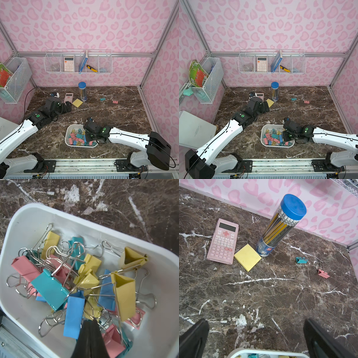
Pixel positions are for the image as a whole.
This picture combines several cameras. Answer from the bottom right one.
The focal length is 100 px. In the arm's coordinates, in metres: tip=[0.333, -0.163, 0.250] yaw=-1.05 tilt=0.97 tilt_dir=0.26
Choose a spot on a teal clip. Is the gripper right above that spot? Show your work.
Teal clip: at (301, 260)
Where the gripper would land: (226, 321)
Offset right in the image ≈ 0.293 m
Offset up in the image ≈ 0.222 m
Image right, in the arm's axes = (cos(yaw), sin(yaw)) = (cos(-1.05), sin(-1.05)) = (0.498, -0.867)
Image up, in the arm's axes = (-sin(yaw), cos(yaw)) = (0.867, 0.498)
Move = offset right · image right + offset up · image up = 0.293 · (0.498, -0.867) + 0.222 · (0.867, 0.498) = (0.338, -0.143) m
New position = tip + move = (0.333, -0.163) + (0.338, -0.143) = (0.671, -0.306) m
Length of the move = √(0.338² + (-0.143)²) = 0.367 m
Lined up (within 0.02 m)? 0.367 ≥ 0.02, so no
